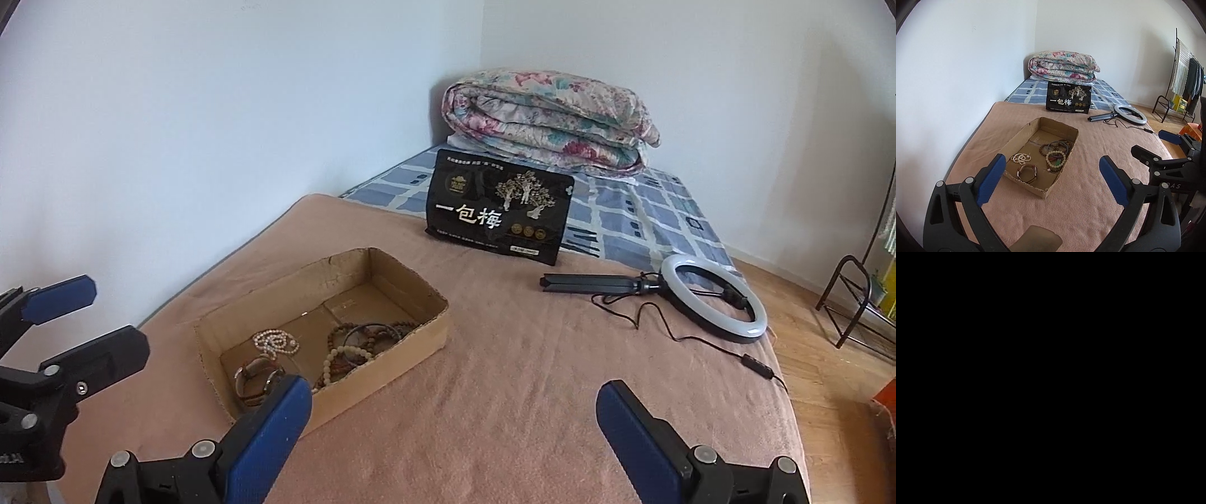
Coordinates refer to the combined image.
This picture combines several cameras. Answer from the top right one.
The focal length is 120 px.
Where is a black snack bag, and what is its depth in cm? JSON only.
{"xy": [1068, 97], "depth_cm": 60.4}
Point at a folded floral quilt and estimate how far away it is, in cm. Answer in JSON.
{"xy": [1064, 65], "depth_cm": 111.0}
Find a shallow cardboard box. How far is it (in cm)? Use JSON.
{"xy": [1070, 128], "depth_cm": 42.5}
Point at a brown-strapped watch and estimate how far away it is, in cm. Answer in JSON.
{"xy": [1028, 172], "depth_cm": 31.6}
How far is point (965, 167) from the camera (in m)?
0.29
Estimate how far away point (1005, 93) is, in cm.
77.6
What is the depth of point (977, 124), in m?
0.48
